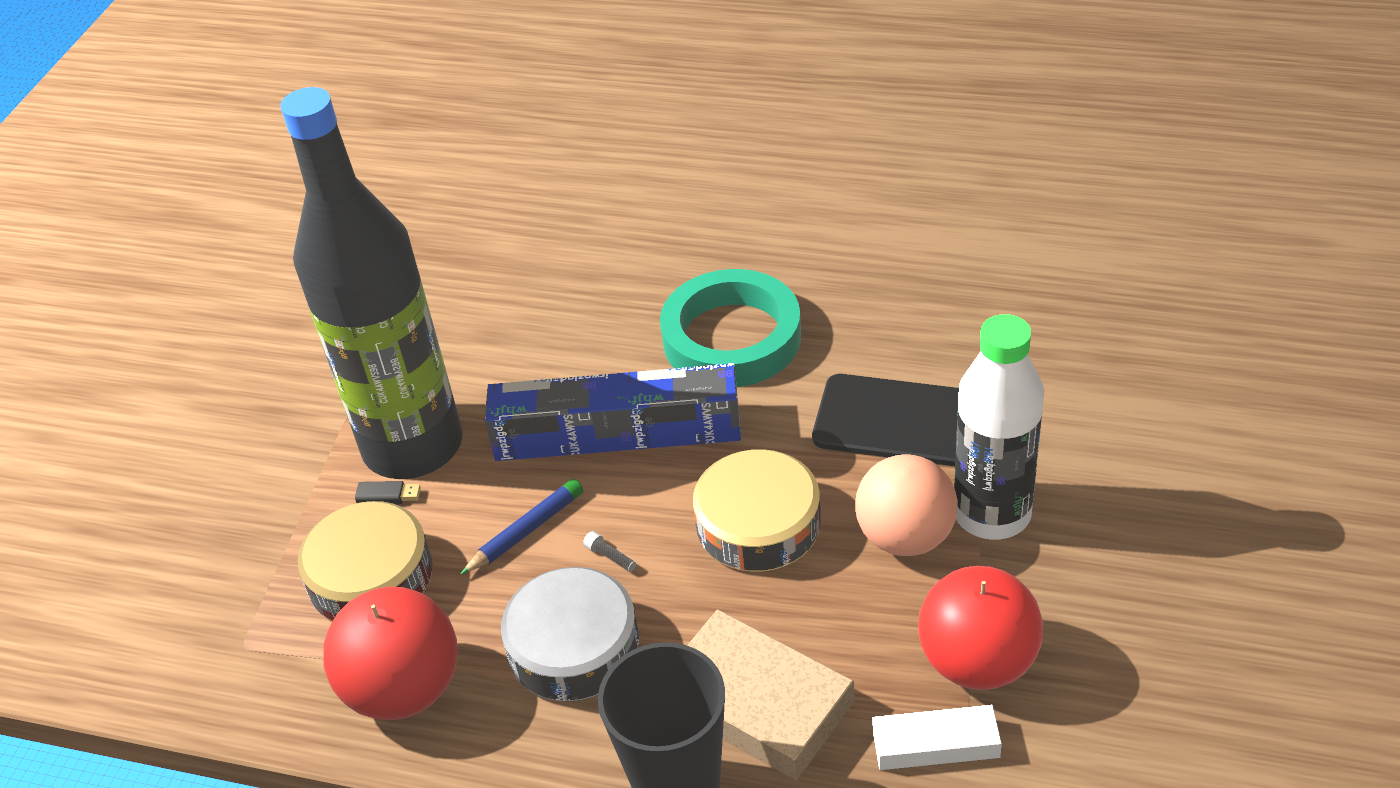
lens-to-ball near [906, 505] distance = 100.9 centimeters
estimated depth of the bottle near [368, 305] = 102.3 centimeters
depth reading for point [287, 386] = 122.0 centimeters
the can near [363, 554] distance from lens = 104.9 centimeters
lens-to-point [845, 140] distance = 137.8 centimeters
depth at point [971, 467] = 101.9 centimeters
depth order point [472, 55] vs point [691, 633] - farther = Point [472, 55]
